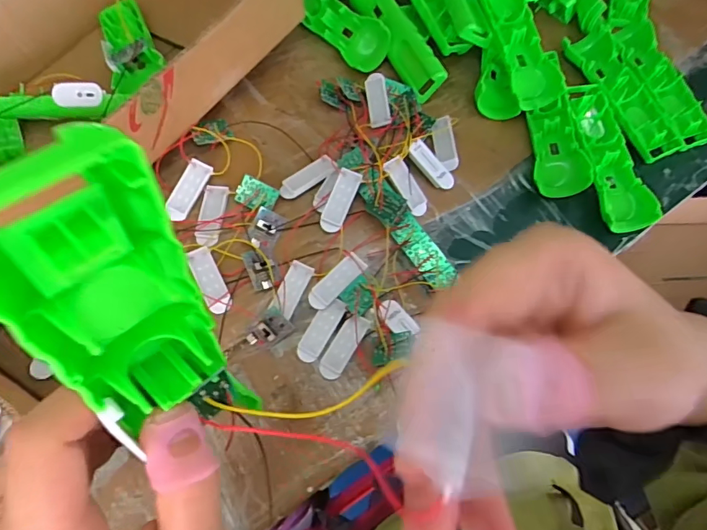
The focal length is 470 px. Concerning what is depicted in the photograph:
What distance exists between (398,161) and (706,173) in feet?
1.040

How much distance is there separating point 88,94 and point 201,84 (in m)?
0.093

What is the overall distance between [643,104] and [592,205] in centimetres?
12.7

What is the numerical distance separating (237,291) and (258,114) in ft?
0.601

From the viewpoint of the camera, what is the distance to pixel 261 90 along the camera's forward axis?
49.2 cm

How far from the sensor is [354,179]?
1.394ft

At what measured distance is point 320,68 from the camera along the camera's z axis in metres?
0.507

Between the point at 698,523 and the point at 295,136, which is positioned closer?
the point at 698,523

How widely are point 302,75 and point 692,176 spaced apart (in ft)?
1.362

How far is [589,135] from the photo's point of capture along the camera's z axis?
477 mm

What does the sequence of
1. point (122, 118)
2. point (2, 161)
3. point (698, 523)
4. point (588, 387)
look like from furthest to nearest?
1. point (2, 161)
2. point (122, 118)
3. point (698, 523)
4. point (588, 387)

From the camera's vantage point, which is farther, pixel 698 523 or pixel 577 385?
pixel 698 523

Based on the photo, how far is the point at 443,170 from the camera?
1.489 feet

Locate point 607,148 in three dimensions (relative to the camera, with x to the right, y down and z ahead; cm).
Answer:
(24.6, -11.2, 44.4)

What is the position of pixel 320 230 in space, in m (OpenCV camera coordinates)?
(-0.029, -0.031, 0.422)

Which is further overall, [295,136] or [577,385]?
[295,136]

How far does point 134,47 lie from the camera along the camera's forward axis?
445 mm

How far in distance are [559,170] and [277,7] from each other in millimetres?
309

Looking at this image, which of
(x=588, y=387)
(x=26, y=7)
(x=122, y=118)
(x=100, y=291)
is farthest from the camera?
(x=26, y=7)

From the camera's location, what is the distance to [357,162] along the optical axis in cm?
43.5

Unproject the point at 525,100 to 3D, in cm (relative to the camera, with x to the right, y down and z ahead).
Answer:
(17.5, -16.7, 47.2)

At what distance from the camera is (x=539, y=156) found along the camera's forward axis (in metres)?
0.458

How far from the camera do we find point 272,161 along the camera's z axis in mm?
450
